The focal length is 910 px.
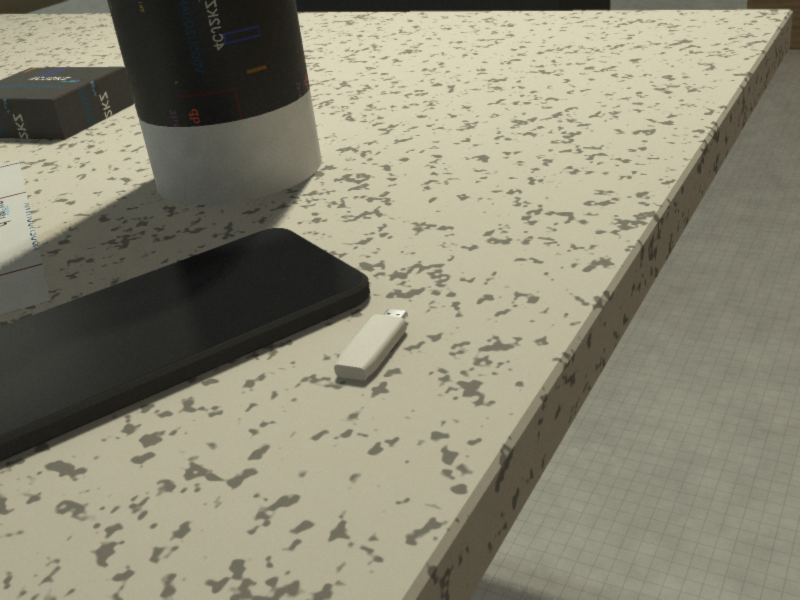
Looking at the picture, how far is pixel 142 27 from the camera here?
1.343 ft

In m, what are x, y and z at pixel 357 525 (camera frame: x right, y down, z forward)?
(-0.011, 0.059, 0.237)

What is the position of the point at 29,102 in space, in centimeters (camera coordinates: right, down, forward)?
(-23.1, -12.3, 56.7)

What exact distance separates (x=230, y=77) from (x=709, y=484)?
108.5cm

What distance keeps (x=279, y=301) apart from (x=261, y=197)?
0.419ft

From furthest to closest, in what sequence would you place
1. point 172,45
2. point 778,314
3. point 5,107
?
point 778,314 → point 5,107 → point 172,45

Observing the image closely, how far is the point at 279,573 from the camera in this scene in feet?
0.739

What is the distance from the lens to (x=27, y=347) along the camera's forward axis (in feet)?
1.064

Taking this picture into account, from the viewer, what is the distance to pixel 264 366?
310 millimetres

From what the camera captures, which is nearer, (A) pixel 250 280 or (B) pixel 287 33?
(A) pixel 250 280

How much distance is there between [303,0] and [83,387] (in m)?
1.451

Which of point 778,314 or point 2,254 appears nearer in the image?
point 2,254

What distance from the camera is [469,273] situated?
352mm

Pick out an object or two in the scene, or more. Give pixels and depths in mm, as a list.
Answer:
- plug (371,345): 303 mm

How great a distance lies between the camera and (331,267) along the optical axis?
352 millimetres

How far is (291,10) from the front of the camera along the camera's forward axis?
43.4cm

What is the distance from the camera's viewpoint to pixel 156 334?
322 millimetres

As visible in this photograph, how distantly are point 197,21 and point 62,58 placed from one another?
1.449 feet
